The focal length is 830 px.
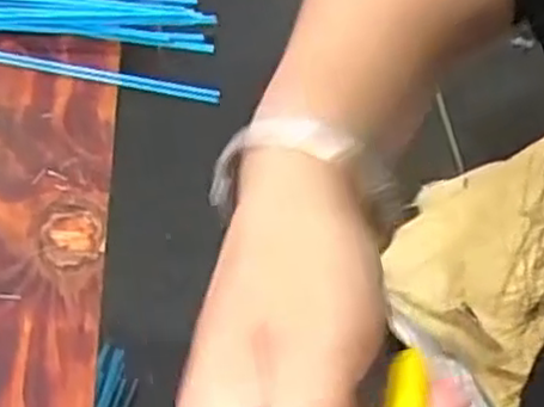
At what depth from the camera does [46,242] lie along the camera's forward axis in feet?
1.375

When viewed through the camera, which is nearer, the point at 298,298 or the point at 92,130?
the point at 298,298

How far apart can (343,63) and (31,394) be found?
19.5 cm

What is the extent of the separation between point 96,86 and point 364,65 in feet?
0.842

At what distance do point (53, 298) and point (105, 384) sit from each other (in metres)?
0.822

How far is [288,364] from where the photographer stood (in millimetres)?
206

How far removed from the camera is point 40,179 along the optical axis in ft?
1.475

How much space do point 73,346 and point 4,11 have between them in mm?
258

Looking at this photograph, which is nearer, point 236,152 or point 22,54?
point 236,152

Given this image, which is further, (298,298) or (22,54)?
(22,54)

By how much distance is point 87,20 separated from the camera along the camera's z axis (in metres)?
0.539

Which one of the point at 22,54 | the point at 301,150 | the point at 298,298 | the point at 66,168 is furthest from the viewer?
the point at 22,54

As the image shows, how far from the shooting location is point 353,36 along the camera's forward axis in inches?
12.19

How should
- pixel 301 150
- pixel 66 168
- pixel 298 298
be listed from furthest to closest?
pixel 66 168, pixel 301 150, pixel 298 298

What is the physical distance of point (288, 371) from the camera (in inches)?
8.09

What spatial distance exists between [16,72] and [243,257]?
1.118 feet

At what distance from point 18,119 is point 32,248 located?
0.108 metres

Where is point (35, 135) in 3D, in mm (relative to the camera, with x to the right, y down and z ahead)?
(-138, -40, 477)

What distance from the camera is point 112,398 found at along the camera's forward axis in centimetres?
118.0

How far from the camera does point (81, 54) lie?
1.776 feet

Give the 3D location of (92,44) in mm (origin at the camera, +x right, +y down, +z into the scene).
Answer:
(-118, -104, 541)

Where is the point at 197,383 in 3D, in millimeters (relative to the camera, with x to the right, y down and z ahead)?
(-20, 48, 219)

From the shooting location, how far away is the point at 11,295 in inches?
15.40
